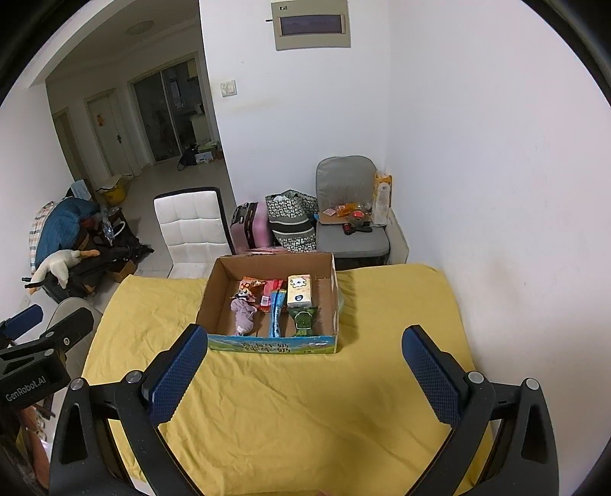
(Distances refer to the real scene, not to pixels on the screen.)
(1) I'm wondering how far the spot at pixel x=214, y=449 is from the spot at pixel x=381, y=129.
Solution: 1.521 meters
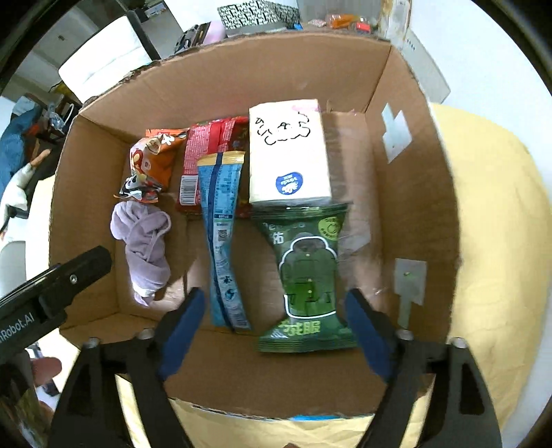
(2) I'm wondering how far the spot at pixel x=376, y=225 is from the spot at pixel x=212, y=99.
Solution: 0.206 meters
